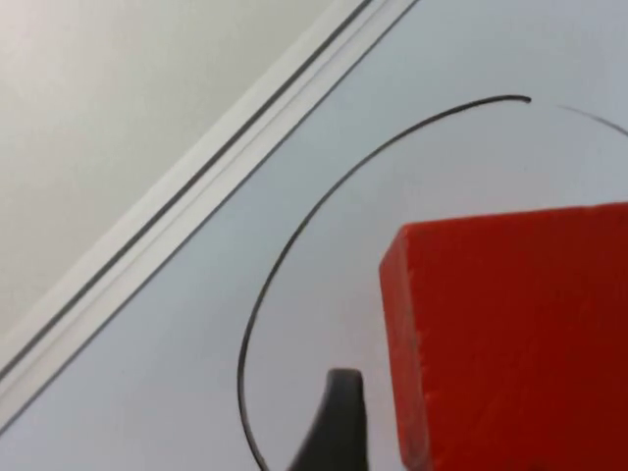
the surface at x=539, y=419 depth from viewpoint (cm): 10
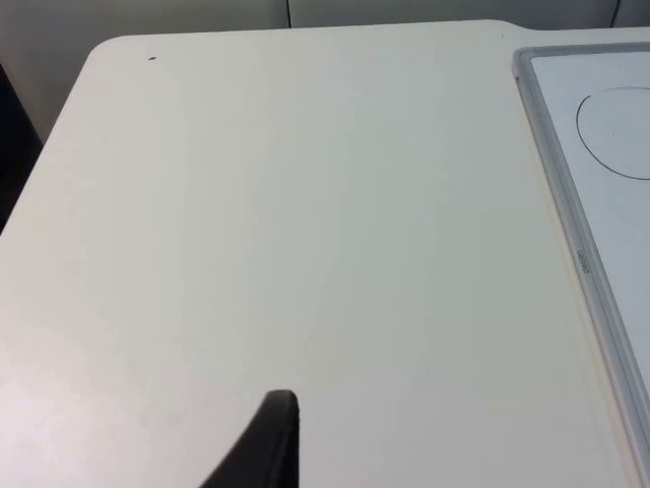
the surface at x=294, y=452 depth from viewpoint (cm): 9
